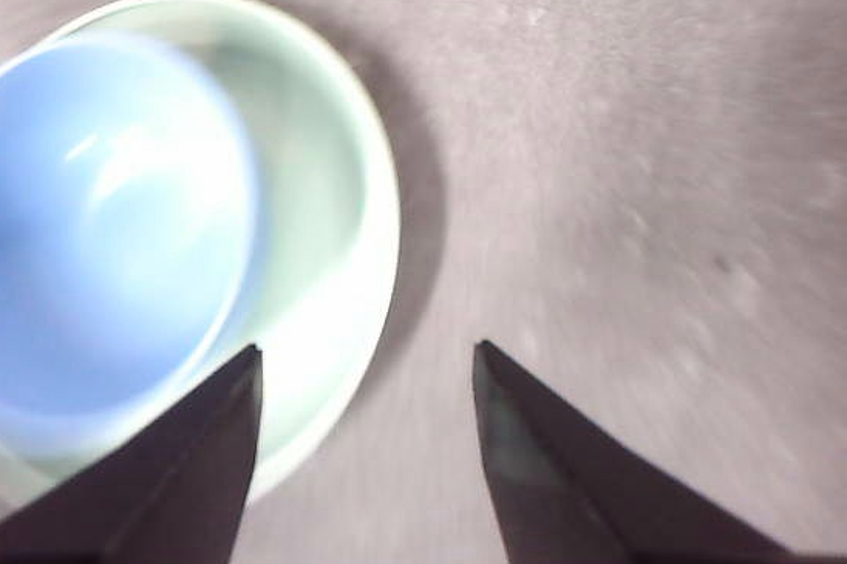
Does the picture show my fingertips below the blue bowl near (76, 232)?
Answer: yes
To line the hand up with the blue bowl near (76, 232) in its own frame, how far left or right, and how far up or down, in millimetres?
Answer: 114 millimetres left, 40 millimetres down
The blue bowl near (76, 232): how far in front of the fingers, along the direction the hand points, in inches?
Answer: 5.8 inches
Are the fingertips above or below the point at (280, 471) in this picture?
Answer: above
